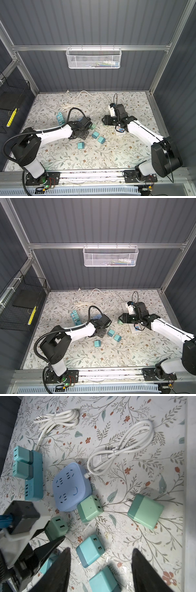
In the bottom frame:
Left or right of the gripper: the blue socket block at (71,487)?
Confirmed: left.
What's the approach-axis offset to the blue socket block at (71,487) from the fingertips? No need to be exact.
About 18 cm.
